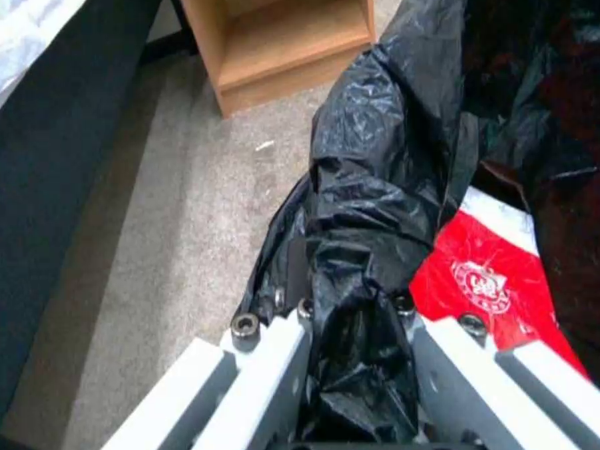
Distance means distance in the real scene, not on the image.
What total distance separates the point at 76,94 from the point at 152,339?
30.7 cm

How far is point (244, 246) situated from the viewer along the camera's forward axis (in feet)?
2.022

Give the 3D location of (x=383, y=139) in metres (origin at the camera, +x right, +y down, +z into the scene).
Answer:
(0.037, -0.028, 0.144)

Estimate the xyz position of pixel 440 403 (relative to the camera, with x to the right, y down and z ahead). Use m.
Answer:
(0.038, 0.036, 0.086)

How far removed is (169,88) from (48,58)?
606 mm

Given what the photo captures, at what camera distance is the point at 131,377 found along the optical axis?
0.529 meters

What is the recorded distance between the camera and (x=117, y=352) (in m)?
0.559

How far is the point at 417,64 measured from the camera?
6.14 inches

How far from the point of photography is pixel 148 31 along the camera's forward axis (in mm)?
723

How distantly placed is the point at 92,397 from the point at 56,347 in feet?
0.442

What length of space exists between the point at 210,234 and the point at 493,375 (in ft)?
2.042

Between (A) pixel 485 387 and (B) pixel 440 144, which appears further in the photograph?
(B) pixel 440 144

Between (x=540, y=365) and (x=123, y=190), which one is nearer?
(x=540, y=365)

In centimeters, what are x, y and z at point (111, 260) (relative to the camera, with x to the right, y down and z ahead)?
(-39.0, 5.6, 68.0)

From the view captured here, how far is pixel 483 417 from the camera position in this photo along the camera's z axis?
69 mm

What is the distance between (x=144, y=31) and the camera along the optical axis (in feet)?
2.314

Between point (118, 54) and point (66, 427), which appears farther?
point (118, 54)

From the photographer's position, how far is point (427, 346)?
90 millimetres

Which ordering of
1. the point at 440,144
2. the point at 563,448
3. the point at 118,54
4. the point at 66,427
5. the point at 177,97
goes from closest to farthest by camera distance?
the point at 563,448 < the point at 440,144 < the point at 66,427 < the point at 118,54 < the point at 177,97

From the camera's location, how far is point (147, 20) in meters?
0.729

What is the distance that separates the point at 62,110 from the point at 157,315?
0.282 meters

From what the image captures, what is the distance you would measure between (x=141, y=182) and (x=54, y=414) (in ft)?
1.347

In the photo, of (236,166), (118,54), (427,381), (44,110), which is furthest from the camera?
(236,166)
